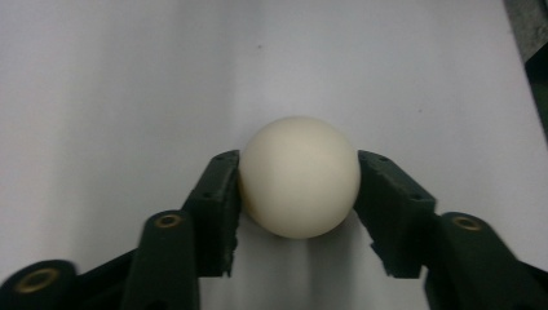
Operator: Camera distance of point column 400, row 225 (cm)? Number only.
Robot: 7
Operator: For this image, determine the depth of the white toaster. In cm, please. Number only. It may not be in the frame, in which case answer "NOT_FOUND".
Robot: NOT_FOUND
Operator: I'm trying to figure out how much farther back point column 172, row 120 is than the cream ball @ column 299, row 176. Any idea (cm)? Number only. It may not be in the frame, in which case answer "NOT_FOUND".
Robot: 4
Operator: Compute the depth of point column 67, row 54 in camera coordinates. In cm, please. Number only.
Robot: 13
